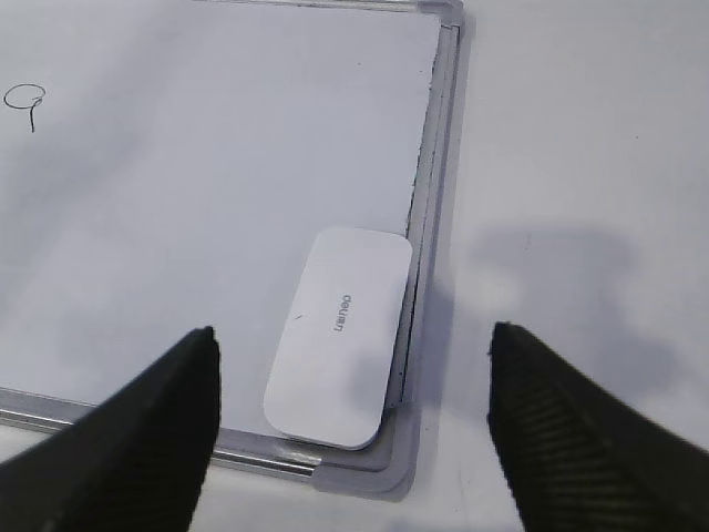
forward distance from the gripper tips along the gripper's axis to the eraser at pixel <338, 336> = 174 millimeters
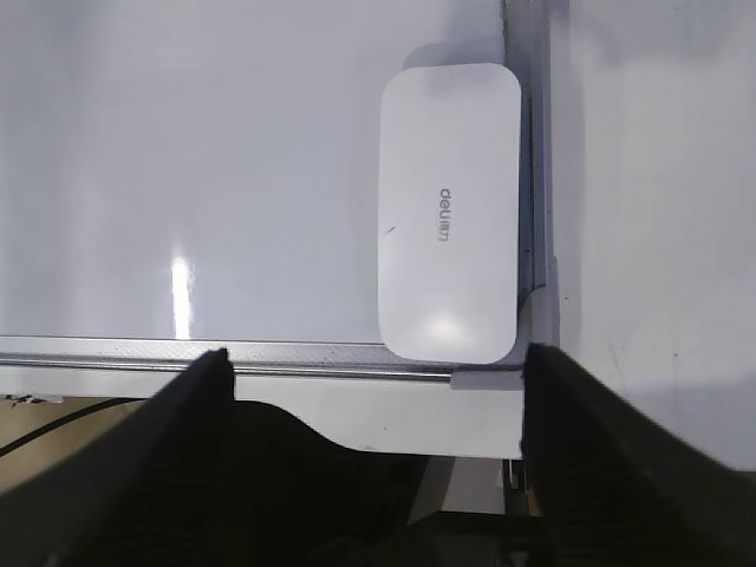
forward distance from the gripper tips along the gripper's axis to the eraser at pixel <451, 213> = 164 millimeters
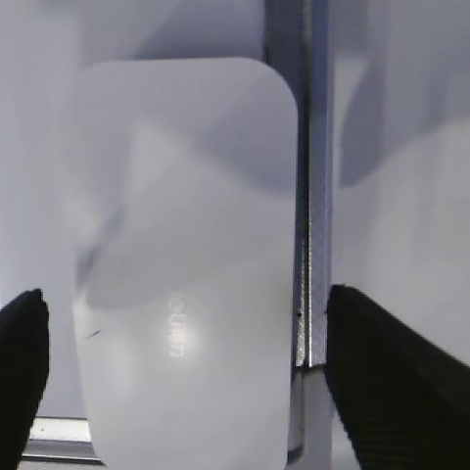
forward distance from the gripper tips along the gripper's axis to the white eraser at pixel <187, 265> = 38 millimeters
